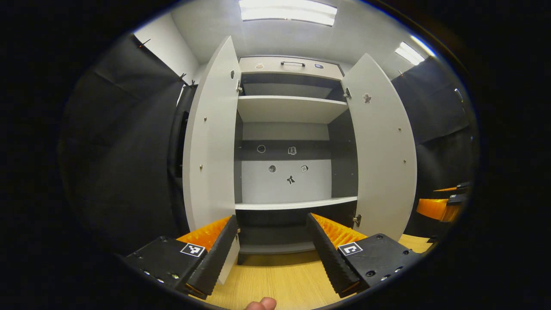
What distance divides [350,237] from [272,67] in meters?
0.578

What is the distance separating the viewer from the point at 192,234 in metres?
0.093

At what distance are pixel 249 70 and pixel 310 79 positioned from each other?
25.0 centimetres

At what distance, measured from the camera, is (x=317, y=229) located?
10.7cm

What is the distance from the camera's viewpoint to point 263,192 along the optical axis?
2.117ft

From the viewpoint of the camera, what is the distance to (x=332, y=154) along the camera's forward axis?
0.652 meters

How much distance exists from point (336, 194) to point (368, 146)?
0.320m

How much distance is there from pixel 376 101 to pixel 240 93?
480 millimetres

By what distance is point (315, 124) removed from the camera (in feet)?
2.247

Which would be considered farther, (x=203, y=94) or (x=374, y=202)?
(x=374, y=202)

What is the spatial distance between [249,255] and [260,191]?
347mm

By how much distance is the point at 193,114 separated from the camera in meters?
0.182

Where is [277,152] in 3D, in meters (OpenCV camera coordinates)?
(0.017, -0.026, 0.667)

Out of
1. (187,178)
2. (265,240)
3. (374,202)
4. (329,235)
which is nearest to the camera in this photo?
(329,235)

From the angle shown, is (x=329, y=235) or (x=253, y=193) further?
(x=253, y=193)

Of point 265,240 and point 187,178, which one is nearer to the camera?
point 187,178

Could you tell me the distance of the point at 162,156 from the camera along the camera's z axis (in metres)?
0.658

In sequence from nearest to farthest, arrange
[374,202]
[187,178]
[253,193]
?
[187,178] → [374,202] → [253,193]

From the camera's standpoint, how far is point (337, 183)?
0.585 meters

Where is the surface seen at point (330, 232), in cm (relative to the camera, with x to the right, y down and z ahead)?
(4.9, 7.5, 9.7)

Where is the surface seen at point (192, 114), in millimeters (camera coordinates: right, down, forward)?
(-130, -76, 181)

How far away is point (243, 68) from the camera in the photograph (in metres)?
0.416

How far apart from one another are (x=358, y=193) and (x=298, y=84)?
0.552 m
